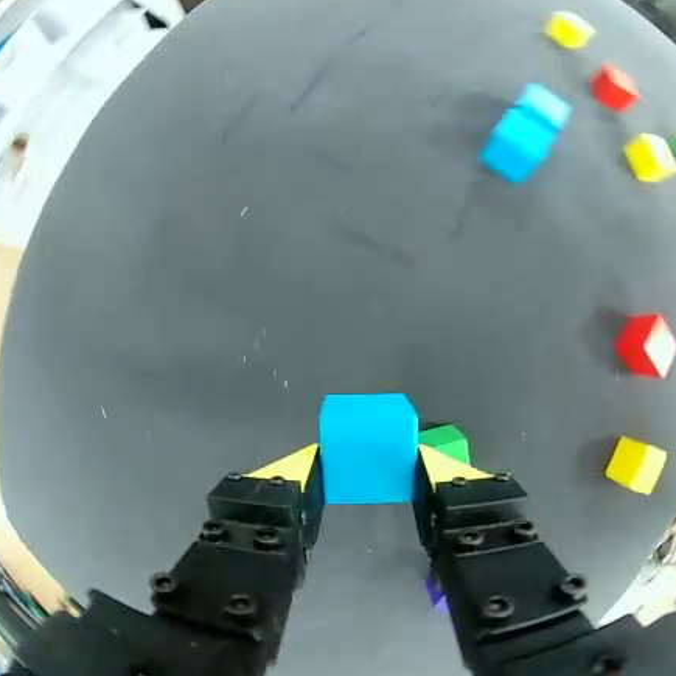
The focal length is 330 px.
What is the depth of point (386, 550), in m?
0.17
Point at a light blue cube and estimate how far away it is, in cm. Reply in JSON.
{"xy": [369, 446], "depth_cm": 9.9}
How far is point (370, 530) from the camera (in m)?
0.17
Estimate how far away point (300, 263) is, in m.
0.18
